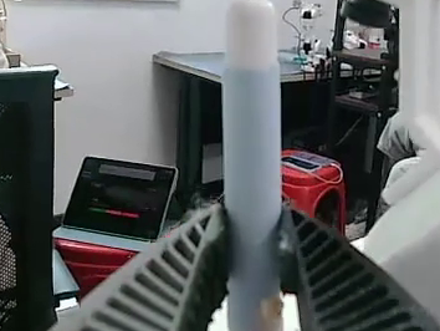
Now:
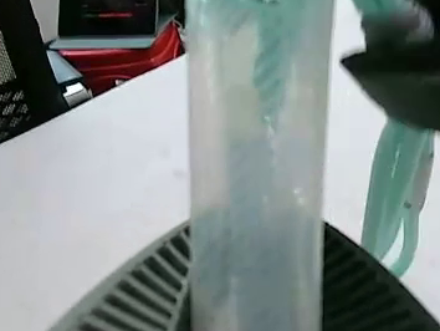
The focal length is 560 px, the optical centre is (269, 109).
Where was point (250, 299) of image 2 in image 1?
out of view
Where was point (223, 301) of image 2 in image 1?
out of view
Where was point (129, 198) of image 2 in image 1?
out of view
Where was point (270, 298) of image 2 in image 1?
out of view
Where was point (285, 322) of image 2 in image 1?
out of view
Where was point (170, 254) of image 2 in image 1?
on the gripper
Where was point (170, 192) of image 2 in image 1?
out of view
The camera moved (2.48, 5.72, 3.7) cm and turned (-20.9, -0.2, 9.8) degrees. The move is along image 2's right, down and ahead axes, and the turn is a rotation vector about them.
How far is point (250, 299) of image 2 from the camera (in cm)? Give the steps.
Same point in image 1: out of view, so can't triangulate
Estimated depth: about 12.1 cm
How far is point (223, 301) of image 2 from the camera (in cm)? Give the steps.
Same point in image 1: out of view, so can't triangulate
Estimated depth: about 12.2 cm
